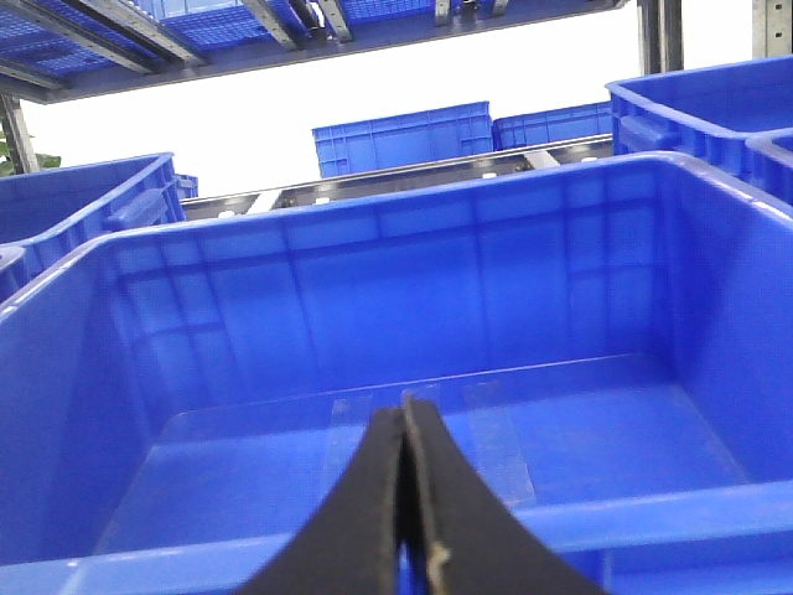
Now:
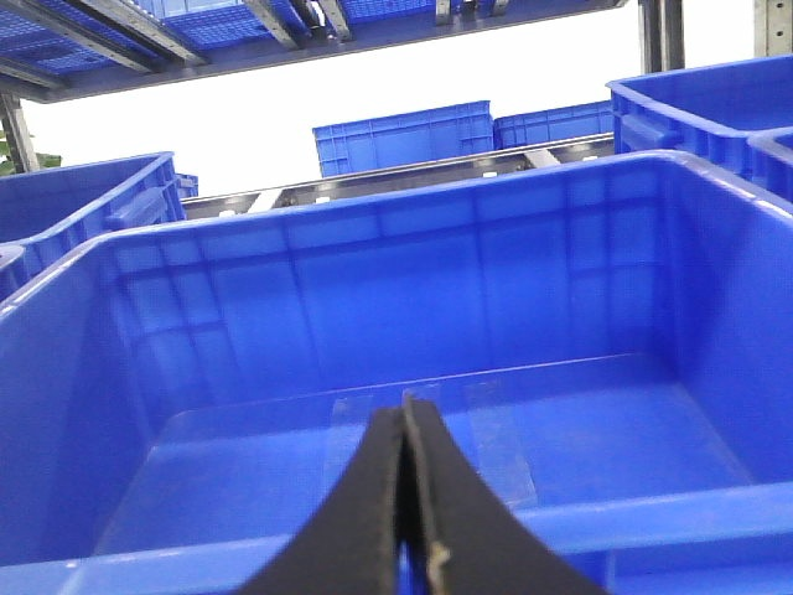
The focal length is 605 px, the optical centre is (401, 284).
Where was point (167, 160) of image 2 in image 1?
[167, 161]
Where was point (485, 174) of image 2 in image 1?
[484, 175]
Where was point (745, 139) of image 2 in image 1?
[743, 140]
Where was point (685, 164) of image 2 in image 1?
[683, 165]
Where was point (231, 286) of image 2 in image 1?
[230, 287]
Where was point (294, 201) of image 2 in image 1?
[293, 202]
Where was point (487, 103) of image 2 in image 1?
[486, 104]
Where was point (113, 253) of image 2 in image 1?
[113, 254]
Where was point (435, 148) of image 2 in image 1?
[435, 148]
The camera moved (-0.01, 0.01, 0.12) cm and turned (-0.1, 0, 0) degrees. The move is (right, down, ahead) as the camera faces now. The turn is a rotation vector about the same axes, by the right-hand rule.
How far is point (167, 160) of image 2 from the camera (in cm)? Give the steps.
In image 1: (167, 161)
Lens distortion: small
With the camera's turn undone = (167, 161) rotated by (0.1, 0, 0) degrees = (167, 160)
Shift in x = 167 - 167 = 0 px, too small to triangulate
Depth ≈ 69.9 cm
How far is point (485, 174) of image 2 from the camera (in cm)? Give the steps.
In image 1: (484, 175)
Lens distortion: small
With the camera's turn undone = (484, 175) rotated by (0.1, 0, 0) degrees = (484, 174)
Shift in x = 484 - 485 = -1 px, too small to triangulate
Depth ≈ 102.9 cm
